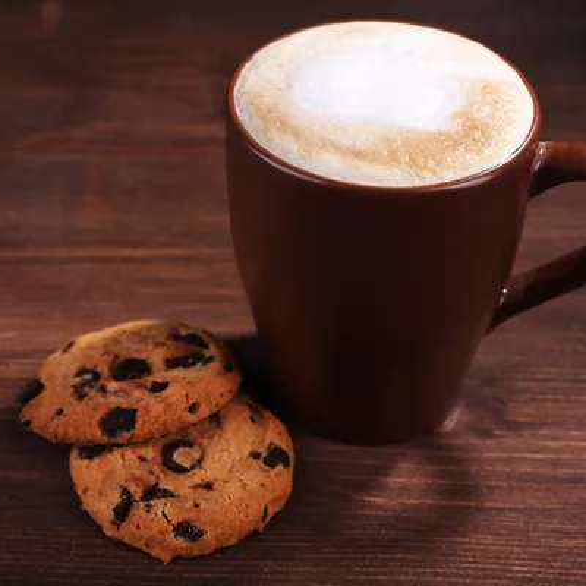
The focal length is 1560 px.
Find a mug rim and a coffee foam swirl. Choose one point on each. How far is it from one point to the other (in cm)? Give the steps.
Mug rim: pixel (366, 186), depth ~ 40.4 cm
Coffee foam swirl: pixel (384, 104), depth ~ 42.1 cm
Offset in the image plane ~ 2.4 cm
Depth offset = 42.1 - 40.4 = 1.7 cm
Straight-line distance = sqrt(offset in the image plane**2 + depth offset**2) = sqrt(2.4**2 + 1.7**2) = 2.9 cm
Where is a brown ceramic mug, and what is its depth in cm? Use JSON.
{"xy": [402, 274], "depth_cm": 42.1}
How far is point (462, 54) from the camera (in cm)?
44.4
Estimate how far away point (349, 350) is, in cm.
44.6
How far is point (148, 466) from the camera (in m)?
0.440
